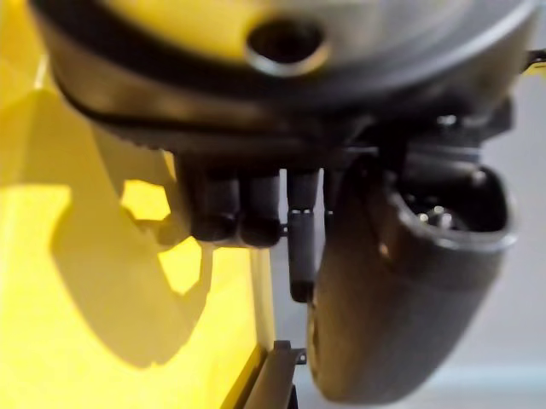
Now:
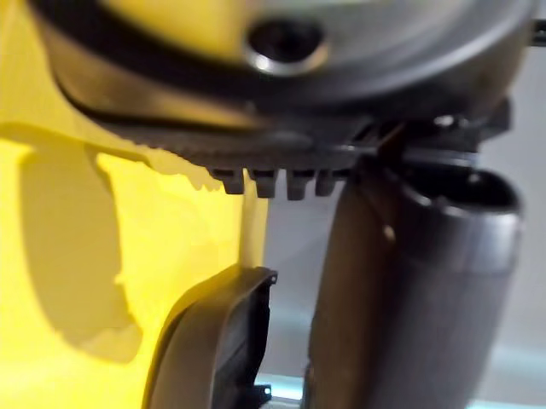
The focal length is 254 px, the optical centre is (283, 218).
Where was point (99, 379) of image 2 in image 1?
out of view
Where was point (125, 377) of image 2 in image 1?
out of view
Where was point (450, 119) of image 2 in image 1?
on the gripper
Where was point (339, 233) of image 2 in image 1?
on the gripper
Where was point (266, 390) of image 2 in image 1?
out of view
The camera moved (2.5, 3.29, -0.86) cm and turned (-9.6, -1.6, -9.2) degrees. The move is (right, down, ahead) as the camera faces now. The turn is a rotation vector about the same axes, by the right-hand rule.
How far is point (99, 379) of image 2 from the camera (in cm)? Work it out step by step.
Match in image 1: out of view, so can't triangulate
Estimated depth ≈ 12.0 cm
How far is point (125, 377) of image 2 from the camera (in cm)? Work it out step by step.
Match in image 1: out of view, so can't triangulate
Estimated depth ≈ 13.7 cm
